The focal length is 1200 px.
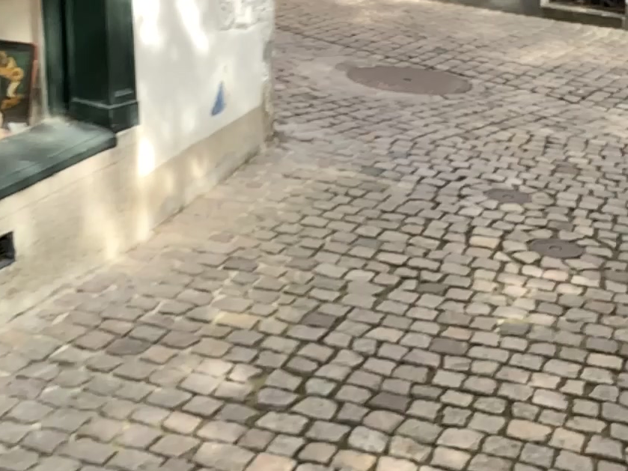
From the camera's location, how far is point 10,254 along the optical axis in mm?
3362

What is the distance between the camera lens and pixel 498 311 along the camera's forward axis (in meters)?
3.73

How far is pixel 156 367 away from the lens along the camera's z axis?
3.23 metres

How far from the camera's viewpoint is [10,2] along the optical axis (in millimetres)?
3810

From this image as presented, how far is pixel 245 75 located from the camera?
16.5 feet

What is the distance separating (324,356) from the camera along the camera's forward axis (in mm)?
3361

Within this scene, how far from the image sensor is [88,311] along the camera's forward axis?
3.55 m

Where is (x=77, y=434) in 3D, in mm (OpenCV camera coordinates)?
(-544, 461, 2859)

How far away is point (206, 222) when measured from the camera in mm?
4354

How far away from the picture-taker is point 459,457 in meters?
2.84

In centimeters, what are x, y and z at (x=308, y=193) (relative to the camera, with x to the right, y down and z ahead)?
(-2, -16, 472)
